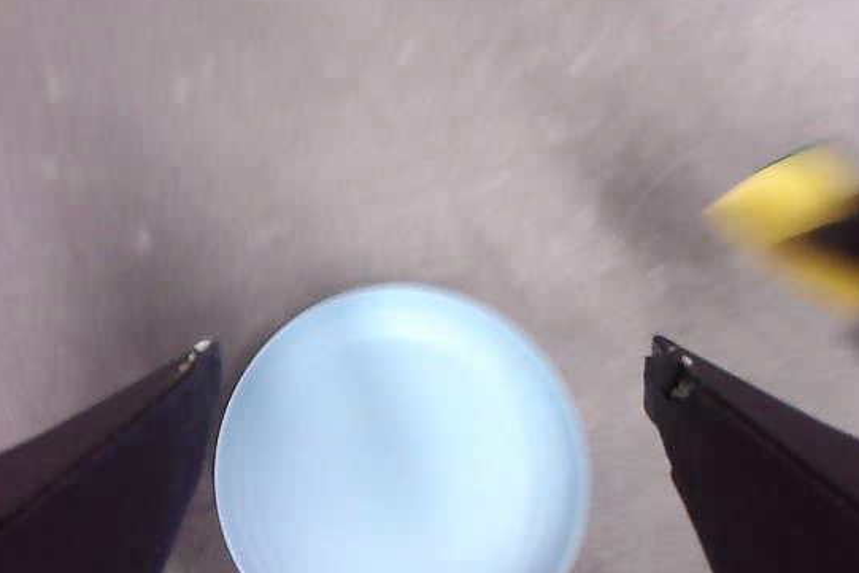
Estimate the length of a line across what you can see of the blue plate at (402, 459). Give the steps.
True size ≈ 20.4 cm
Opposite edges: (218, 442), (581, 442)
Apparent size = 581 − 218 = 363 px
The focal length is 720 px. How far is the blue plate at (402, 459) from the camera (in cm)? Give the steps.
Distance from the camera = focal length × true size / apparent size = 720 × 20.4 / 363 = 40.5 cm
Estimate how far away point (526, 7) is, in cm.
69.1
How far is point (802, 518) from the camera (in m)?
0.087
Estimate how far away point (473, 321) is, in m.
0.460
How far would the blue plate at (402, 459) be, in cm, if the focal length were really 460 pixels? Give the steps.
Distance from the camera = focal length × true size / apparent size = 460 × 20.4 / 363 = 25.9 cm
